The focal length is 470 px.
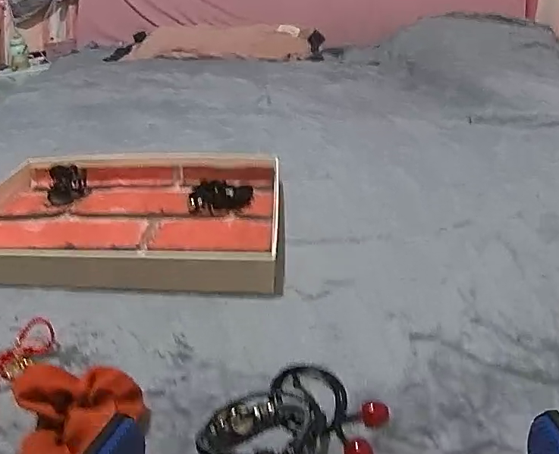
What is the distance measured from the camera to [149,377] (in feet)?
0.90

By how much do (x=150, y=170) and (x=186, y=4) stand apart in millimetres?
1574

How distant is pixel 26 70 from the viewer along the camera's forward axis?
1.79 meters

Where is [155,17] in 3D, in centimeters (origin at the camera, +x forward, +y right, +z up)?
(185.2, -54.9, 91.5)

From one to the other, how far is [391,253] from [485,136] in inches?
18.10

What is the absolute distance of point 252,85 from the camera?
1122mm

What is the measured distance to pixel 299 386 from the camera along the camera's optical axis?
275mm

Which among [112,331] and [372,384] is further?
[112,331]

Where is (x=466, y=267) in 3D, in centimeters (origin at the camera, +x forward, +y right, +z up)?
(40.1, 16.8, -3.5)

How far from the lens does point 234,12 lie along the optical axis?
1.84m

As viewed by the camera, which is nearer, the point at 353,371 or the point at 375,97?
the point at 353,371

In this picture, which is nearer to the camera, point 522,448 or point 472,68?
point 522,448

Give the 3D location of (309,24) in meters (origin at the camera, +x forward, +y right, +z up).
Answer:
(1.845, 0.108, 0.855)

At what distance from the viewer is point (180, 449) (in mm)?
232

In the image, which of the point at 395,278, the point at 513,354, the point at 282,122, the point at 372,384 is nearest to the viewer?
the point at 372,384

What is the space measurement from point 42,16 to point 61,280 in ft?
7.11

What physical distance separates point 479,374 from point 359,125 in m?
0.62

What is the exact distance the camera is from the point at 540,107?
28.70 inches

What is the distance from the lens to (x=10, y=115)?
2.981 feet

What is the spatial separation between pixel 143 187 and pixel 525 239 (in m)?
0.43

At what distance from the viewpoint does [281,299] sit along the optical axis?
0.36 metres

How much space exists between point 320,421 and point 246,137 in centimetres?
55.0

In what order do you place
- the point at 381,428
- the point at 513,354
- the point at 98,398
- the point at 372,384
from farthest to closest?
the point at 513,354 → the point at 372,384 → the point at 381,428 → the point at 98,398
